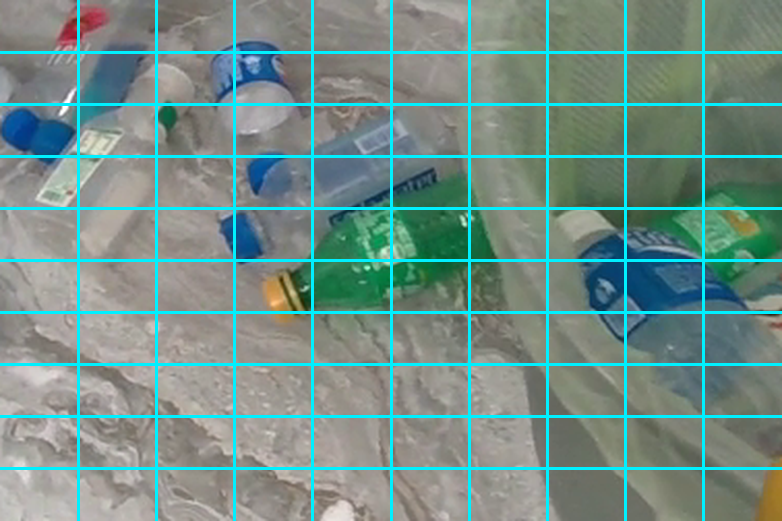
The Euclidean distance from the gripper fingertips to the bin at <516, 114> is 16.2 cm.
